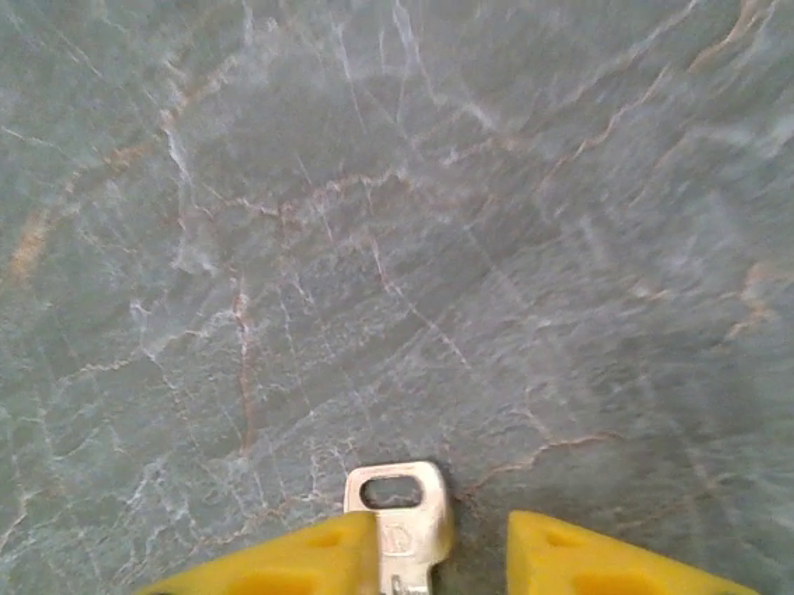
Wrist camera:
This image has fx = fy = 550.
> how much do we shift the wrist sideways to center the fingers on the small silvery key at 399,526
Measured left/right from the fingertips, the small silvery key at 399,526 sits 0.4 in left.
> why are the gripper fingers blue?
They aren't blue, the gripper fingers are yellow.
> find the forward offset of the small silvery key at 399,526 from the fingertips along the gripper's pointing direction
For the fingertips to be even with the small silvery key at 399,526, the arm must advance 0.4 in.
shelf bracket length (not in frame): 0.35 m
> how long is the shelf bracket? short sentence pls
The shelf bracket is 0.35 m long.
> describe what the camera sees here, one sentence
A metal key lies on a grey-green stone-look surface with white and rusty veins, with two yellow gripper fingers at the bottom edge.
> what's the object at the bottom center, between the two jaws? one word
Key
